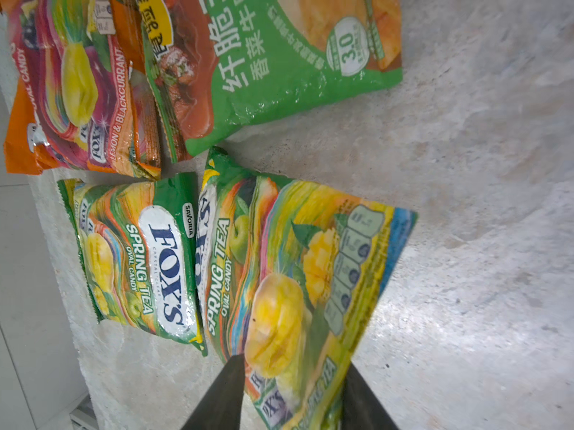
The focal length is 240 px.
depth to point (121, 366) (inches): 11
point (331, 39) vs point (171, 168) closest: point (331, 39)
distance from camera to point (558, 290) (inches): 4
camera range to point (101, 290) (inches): 8
